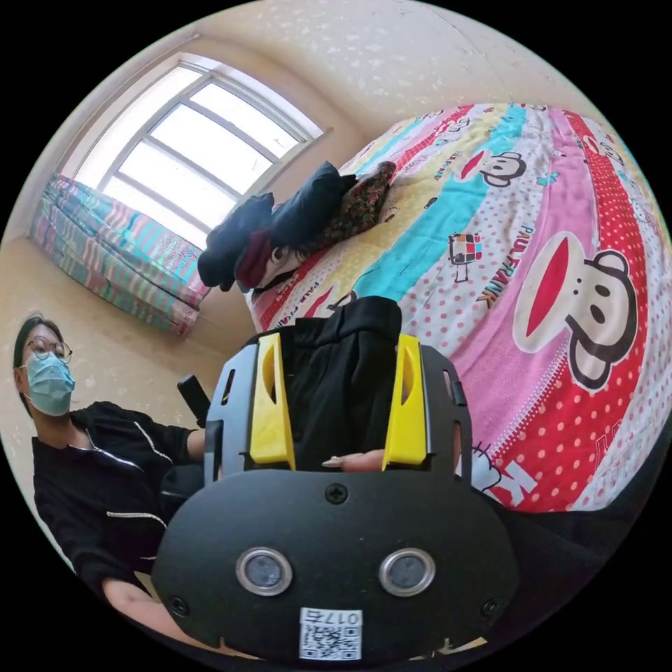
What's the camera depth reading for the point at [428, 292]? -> 27.9 cm
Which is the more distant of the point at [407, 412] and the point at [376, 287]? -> The point at [376, 287]
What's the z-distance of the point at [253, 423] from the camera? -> 6.7 cm
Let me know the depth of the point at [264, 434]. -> 6.4 cm
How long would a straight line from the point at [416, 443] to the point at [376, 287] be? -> 31.8 cm
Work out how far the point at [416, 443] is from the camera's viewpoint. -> 6.1 cm
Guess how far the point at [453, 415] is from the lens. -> 6.8 cm
